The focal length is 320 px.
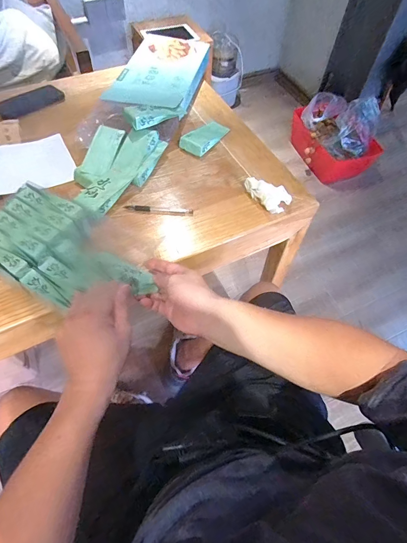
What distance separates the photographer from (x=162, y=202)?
0.660 m

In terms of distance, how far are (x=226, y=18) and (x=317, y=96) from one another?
0.730 metres

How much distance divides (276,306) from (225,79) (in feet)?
6.376

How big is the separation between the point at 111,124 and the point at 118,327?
511 millimetres

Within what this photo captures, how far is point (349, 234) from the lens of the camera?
6.103 ft

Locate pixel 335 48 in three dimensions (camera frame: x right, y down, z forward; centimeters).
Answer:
(84.0, -141.2, 205.2)

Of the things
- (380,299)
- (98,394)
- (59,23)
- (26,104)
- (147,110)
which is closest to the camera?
(98,394)

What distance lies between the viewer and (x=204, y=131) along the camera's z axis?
76.1 centimetres

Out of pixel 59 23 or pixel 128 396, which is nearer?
pixel 128 396

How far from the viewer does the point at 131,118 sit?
68.4 centimetres

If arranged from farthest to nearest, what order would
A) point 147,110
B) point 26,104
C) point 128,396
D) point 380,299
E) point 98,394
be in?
point 380,299 > point 128,396 > point 26,104 > point 147,110 > point 98,394

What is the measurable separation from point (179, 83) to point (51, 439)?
0.809m

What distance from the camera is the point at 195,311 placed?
0.427 metres

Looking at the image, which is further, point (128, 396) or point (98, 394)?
point (128, 396)

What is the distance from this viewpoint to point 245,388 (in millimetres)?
545

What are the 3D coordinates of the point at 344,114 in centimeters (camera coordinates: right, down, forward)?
(83.0, -92.3, 190.8)

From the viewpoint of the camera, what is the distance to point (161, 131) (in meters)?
0.728

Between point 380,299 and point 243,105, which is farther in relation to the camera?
point 243,105

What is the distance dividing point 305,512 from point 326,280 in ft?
4.582

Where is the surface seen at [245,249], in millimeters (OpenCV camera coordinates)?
(90, -47, 688)

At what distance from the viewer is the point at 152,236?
609mm

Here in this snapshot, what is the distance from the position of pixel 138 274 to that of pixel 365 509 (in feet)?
1.251

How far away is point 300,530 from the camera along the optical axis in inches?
9.62
